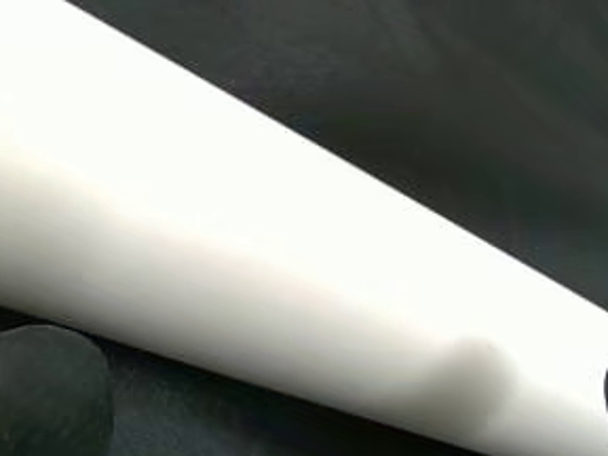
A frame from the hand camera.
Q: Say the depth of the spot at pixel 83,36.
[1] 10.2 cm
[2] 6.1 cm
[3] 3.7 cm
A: 1
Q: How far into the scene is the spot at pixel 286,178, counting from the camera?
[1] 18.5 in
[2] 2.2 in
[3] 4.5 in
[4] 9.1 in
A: 3
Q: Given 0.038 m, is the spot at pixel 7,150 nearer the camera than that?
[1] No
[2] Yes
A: 1
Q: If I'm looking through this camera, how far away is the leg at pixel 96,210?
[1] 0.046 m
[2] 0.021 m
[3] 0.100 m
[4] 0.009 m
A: 3
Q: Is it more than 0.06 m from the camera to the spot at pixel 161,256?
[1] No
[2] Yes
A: 2
